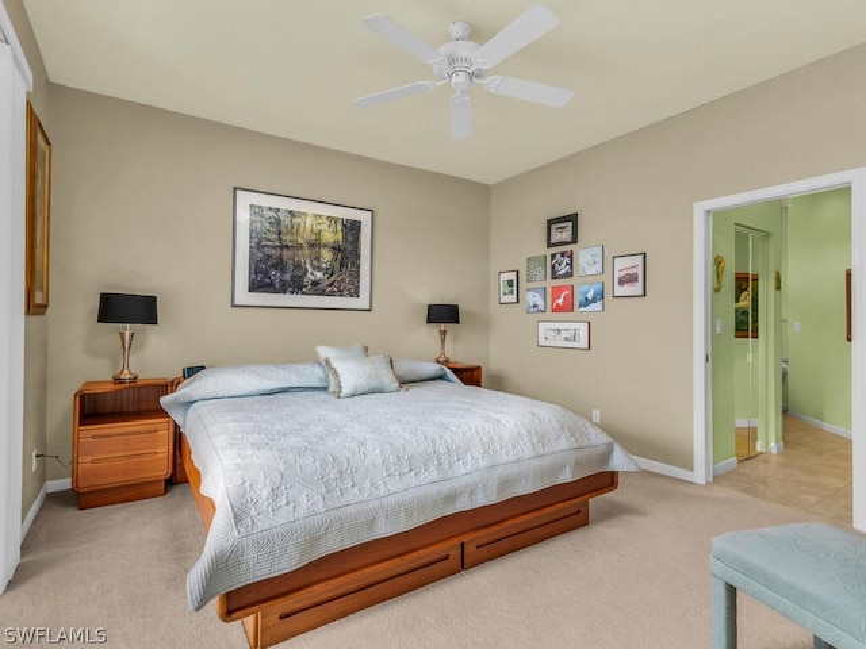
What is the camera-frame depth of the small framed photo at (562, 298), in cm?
432.8
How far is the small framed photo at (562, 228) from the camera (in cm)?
432.0
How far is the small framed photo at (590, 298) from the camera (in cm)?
405.7
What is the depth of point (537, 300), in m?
4.59
